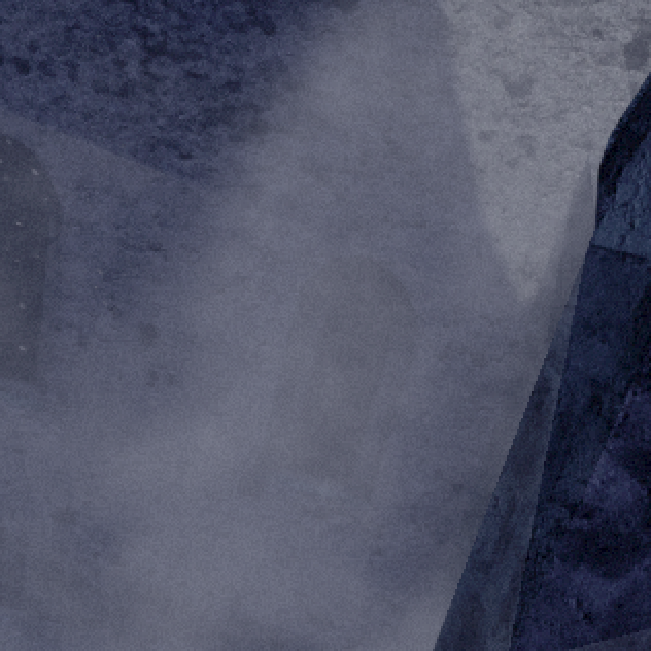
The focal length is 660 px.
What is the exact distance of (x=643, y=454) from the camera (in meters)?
1.72

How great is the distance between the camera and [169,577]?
229 inches

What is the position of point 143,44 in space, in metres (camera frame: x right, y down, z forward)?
(-1.25, -1.88, 5.14)

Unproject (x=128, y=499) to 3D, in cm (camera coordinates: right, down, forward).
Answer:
(-174, 158, 576)

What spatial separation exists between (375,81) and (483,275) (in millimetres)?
1498

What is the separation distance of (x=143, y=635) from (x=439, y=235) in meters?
4.55

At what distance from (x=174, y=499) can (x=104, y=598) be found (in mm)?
1339

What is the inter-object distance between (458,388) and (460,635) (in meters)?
2.99

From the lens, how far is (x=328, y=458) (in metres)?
5.58

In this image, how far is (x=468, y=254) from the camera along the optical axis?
4.93m

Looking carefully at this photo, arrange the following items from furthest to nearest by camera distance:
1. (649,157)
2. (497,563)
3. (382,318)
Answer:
(382,318), (497,563), (649,157)

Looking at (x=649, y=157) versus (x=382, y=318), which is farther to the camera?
(x=382, y=318)

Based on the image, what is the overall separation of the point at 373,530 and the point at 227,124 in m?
3.32

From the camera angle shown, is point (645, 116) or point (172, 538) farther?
point (172, 538)

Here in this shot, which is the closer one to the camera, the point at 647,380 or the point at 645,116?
the point at 647,380

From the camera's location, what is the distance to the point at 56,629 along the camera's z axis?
6.04 meters

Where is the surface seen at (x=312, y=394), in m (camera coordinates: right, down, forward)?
(-0.10, 0.61, 5.52)

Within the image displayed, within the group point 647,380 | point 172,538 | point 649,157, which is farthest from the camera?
point 172,538

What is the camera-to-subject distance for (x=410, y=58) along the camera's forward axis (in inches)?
190

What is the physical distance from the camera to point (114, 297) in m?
5.48

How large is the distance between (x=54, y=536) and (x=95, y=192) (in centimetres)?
307

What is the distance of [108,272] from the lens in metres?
5.45

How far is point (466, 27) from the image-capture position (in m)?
4.73
